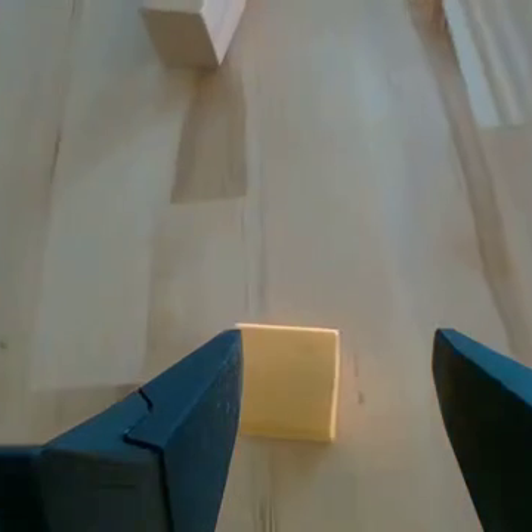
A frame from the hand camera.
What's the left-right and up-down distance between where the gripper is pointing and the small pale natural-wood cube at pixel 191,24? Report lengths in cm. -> I'd say 5.6 centimetres left and 8.1 centimetres up.
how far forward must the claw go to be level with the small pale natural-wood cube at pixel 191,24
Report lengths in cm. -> 12.8 centimetres from the fingertips.
